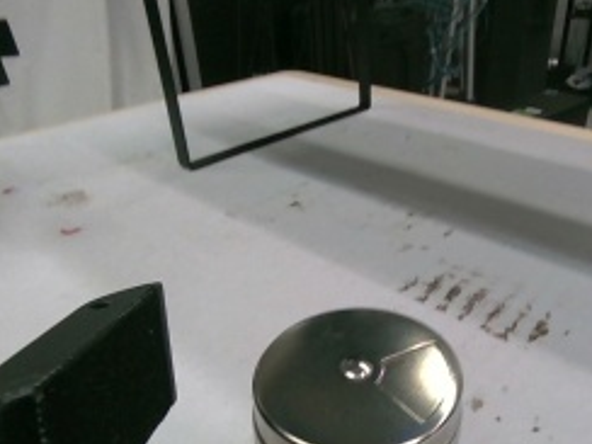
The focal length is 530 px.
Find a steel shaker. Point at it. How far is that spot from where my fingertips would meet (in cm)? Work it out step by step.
Where the fingertips would meet: at (414, 301), depth ≈ 11.2 cm
Steel shaker: at (360, 437), depth ≈ 9.0 cm
Forward = object depth - fingertip depth = 9.0 - 11.2 = -2.2 cm
Right of the fingertips ≈ -1.1 cm
Down from the fingertips ≈ 2.2 cm
Total distance = √(forward² + right² + down²) = √((-2.2)² + (-1.1)² + 2.2²) = 3.3 cm
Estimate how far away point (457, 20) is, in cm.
222.3
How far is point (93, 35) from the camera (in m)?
1.551
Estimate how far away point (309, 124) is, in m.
0.479
